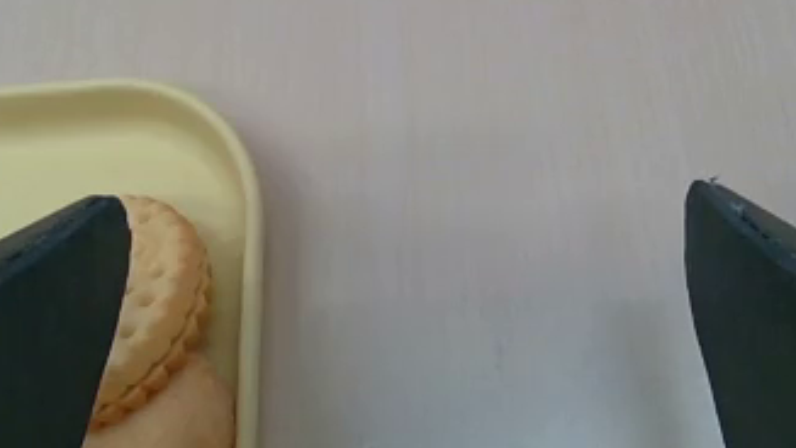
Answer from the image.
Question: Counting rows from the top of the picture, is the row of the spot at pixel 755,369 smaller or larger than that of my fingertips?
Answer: larger

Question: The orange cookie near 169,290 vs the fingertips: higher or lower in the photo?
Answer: lower

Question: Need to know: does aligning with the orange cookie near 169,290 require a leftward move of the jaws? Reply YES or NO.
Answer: YES

